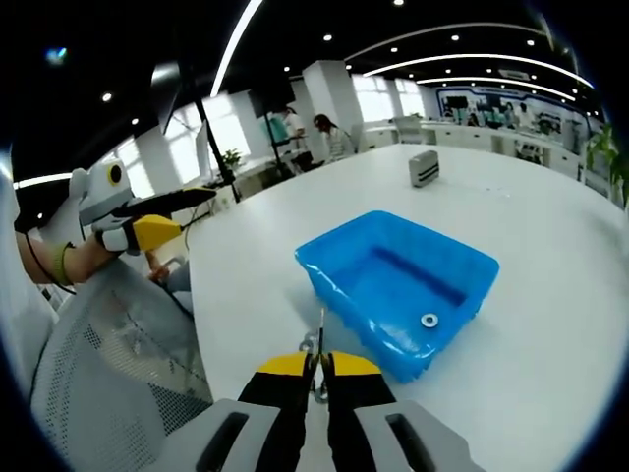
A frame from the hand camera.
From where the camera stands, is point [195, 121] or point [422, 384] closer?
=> point [422, 384]
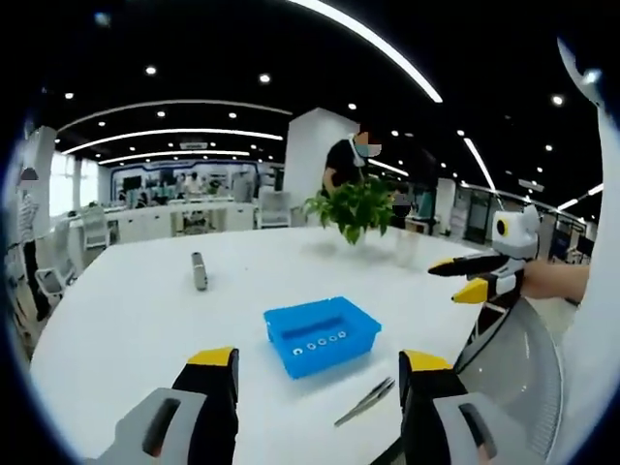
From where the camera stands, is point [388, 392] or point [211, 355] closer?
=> point [211, 355]
